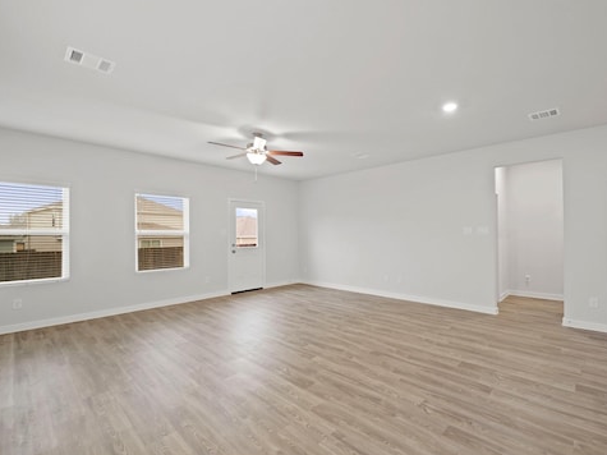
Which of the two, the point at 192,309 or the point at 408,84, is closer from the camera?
the point at 408,84

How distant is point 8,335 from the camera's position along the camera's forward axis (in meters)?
4.52

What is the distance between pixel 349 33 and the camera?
2.15m

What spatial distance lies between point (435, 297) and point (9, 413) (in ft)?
18.1

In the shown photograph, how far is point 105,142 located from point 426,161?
5.59 metres

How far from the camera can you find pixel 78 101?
3597 millimetres

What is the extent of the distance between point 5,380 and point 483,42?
520 cm

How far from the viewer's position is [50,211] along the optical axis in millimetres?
4976

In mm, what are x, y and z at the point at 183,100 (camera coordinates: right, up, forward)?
(-1266, 1392, 3390)

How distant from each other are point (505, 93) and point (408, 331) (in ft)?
10.3

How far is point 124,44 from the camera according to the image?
2.46 metres

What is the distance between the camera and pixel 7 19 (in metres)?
2.29

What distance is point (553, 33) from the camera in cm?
194

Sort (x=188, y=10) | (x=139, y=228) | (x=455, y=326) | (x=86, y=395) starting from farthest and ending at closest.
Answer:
(x=139, y=228) > (x=455, y=326) > (x=86, y=395) > (x=188, y=10)

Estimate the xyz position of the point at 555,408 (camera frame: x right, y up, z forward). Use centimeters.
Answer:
(197, -141, 202)

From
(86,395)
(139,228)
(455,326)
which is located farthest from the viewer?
(139,228)

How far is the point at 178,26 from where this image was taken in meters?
2.22

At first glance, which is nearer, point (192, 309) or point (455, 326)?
point (455, 326)

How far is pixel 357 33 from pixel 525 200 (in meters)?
5.65

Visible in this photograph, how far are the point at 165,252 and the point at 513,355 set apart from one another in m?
5.92

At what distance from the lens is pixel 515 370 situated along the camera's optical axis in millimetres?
2628

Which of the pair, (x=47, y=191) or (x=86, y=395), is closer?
(x=86, y=395)

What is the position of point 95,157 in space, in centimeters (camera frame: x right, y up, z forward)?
(-336, 115, 531)
